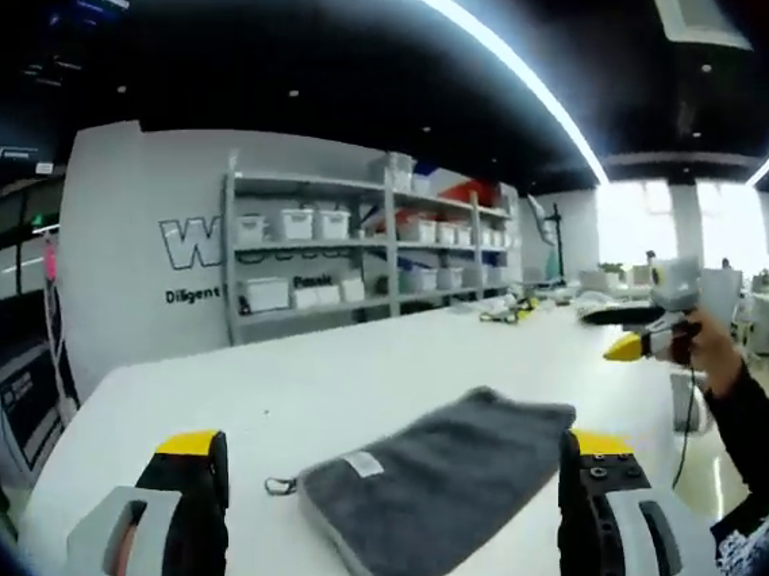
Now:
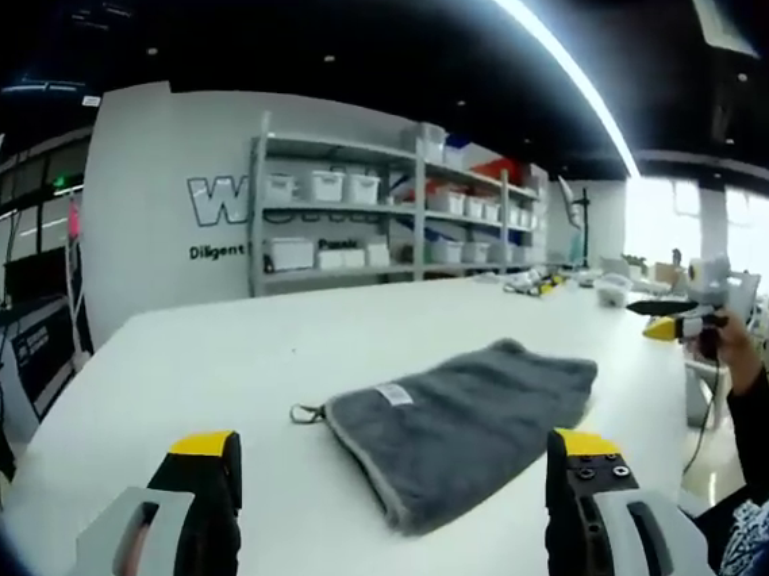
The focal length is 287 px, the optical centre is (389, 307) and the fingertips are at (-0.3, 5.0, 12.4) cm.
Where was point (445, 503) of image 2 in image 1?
[417, 575]
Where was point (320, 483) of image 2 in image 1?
[297, 557]
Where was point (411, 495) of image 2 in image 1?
[382, 571]
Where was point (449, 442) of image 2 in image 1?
[420, 514]
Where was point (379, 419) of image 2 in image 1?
[348, 495]
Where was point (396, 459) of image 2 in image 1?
[366, 537]
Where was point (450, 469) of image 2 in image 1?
[422, 543]
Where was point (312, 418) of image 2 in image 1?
[287, 489]
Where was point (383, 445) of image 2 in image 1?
[353, 523]
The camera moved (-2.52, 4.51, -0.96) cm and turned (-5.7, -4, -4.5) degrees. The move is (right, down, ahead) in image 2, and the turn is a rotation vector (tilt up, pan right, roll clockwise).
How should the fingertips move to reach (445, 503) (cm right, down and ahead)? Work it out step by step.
Same point in image 1: (417, 575)
Lens distortion: too large to triangulate
Depth: about 16.9 cm
Right of the camera: about 4.0 cm
Down from the camera: about 14.1 cm
From the fingertips = (right, down, depth) - fingertips = (4.0, 14.1, 16.9) - (-0.3, 5.0, 12.4) = (4.3, 9.1, 4.5) cm
Would the fingertips close on that exact spot? no
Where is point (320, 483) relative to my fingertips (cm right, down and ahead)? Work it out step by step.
Same point in image 1: (297, 557)
Lens distortion: too large to triangulate
Depth: about 20.9 cm
Right of the camera: about -5.9 cm
Down from the camera: about 15.1 cm
From the fingertips = (right, down, depth) - fingertips = (-5.9, 15.1, 20.9) - (-0.3, 5.0, 12.4) = (-5.6, 10.1, 8.5) cm
Would the fingertips close on that exact spot? no
